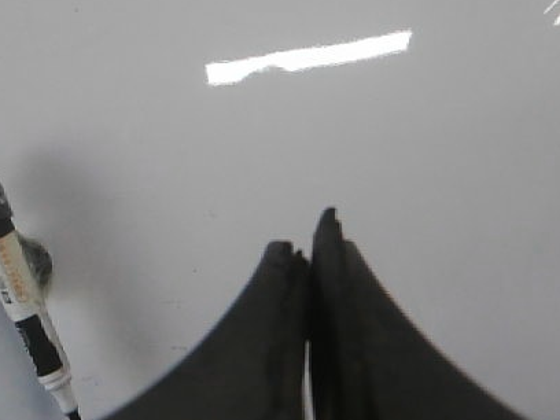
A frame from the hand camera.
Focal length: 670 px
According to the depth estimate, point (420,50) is 0.370 m from the camera.
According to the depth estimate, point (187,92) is 0.355 m from the camera.
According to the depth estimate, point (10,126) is 0.344 m from the camera.
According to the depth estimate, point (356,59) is 0.366 m from the camera.
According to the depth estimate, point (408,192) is 0.379 m from the camera.
